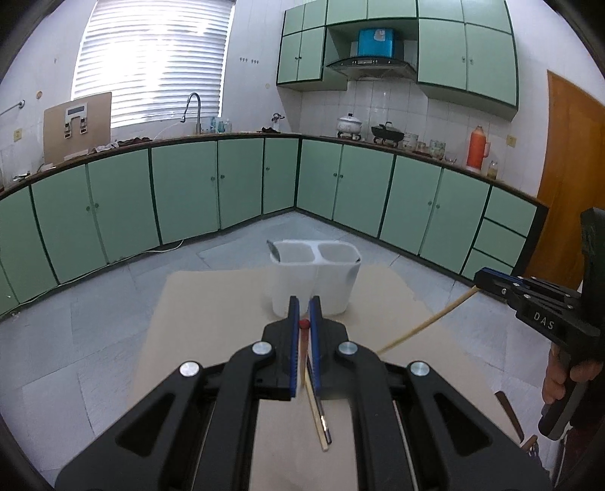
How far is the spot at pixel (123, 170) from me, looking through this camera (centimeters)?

The camera is 102 centimeters from the spot at pixel (123, 170).

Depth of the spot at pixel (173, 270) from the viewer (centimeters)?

Depth: 129 centimeters.

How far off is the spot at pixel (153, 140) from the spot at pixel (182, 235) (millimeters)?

711 millimeters or so.

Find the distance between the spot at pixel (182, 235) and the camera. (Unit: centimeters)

The spot at pixel (182, 235) sits about 152 centimeters away.

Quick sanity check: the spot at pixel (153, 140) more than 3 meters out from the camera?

No.

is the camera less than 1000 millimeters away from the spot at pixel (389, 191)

No.

